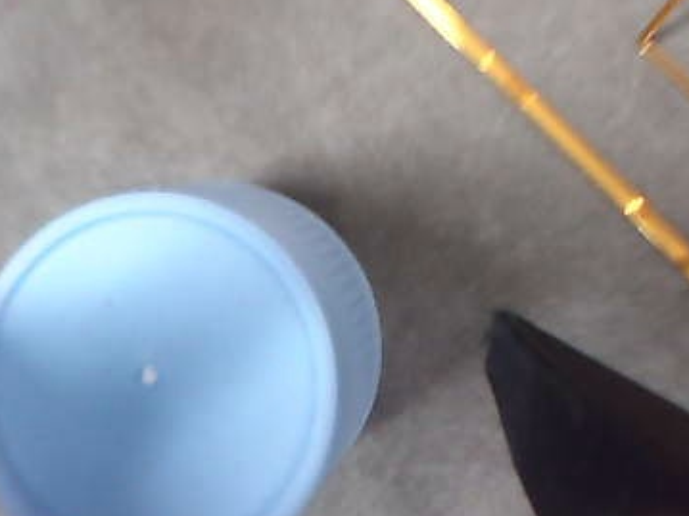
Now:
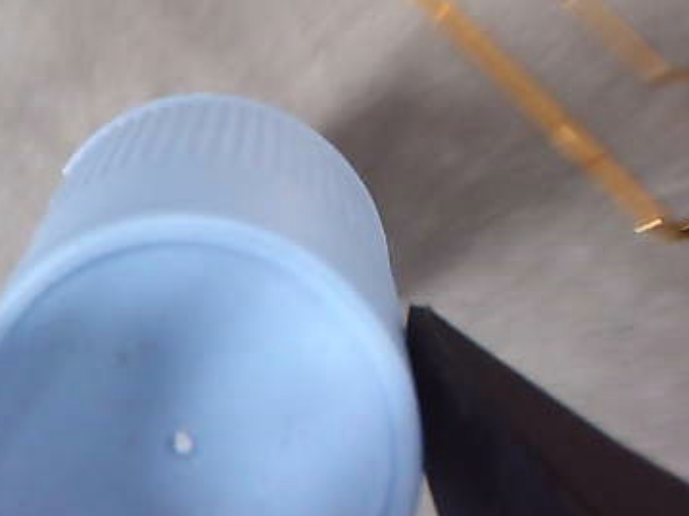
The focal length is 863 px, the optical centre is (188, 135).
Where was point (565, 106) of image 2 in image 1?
[631, 179]
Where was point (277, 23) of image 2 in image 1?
[280, 61]
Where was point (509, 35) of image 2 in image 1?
[562, 90]
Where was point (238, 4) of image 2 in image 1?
[236, 36]
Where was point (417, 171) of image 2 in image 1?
[446, 249]
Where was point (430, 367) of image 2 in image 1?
on the gripper
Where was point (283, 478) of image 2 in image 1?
moved
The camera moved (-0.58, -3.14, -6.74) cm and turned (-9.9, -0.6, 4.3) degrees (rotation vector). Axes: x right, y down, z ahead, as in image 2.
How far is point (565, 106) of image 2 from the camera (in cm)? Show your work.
In image 1: (631, 179)
Lens distortion: small
Without the rotation = (631, 179) rotated by (9.9, 0.6, -4.3) degrees = (643, -5)
Parallax in y = -5 − 106 = -111 px
Pixels from centre = -5 − 135 = -140 px
Depth = (focal length × move down − pixels from centre × move ahead) / parallax = (863 × (-3.14) − (-140) × (-6.74)) / (-111) = (-2709.82 − 943.6) / (-111) = -3653.42 / (-111) = 32.9 cm
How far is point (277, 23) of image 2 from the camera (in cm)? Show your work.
In image 1: (280, 61)
Lens distortion: small
Without the rotation = (280, 61) rotated by (9.9, 0.6, -4.3) degrees = (280, -100)
Parallax in y = -100 − 23 = -123 px
Pixels from centre = -100 − 135 = -235 px
Depth = (focal length × move down − pixels from centre × move ahead) / parallax = (863 × (-3.14) − (-235) × (-6.74)) / (-123) = (-2709.82 − 1583.9) / (-123) = -4293.72 / (-123) = 34.9 cm
